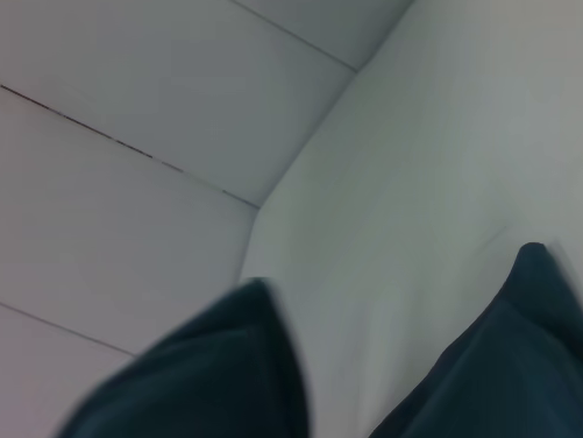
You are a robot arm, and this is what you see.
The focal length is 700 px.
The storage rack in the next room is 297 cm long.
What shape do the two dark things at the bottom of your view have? Roughly triangular, tapering upward
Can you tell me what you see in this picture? I see pale grey panels with thin dark seams meeting a plain off-white surface, with two dark teal shapes at the bottom of the view.
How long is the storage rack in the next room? The storage rack in the next room is 297 cm long.
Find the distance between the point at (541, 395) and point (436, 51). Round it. 52 cm
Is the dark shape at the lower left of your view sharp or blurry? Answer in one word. Blurry
